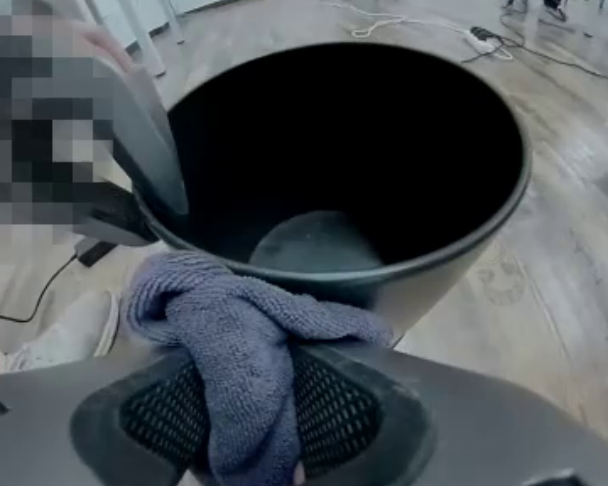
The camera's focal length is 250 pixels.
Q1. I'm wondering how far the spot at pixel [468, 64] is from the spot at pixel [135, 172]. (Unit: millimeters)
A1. 954 millimeters

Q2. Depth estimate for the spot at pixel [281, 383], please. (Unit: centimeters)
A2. 8.9 centimeters

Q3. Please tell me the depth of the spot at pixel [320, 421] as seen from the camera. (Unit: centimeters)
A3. 8.2 centimeters

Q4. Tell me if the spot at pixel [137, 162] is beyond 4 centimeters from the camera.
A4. Yes

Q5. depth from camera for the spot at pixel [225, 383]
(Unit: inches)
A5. 3.0 inches

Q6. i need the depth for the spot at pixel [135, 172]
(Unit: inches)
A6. 3.9 inches

